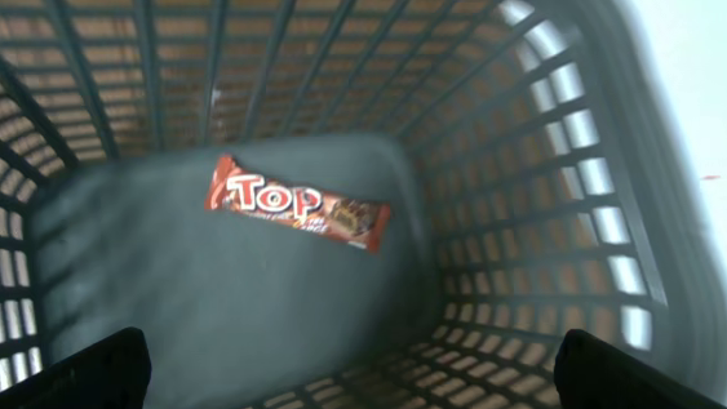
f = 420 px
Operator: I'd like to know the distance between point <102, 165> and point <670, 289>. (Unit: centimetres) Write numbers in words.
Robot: Forty-three centimetres.
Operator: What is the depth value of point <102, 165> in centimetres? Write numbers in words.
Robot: Thirty-five centimetres.
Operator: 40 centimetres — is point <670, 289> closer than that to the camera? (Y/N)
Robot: Y.
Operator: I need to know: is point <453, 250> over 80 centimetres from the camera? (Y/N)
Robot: N.
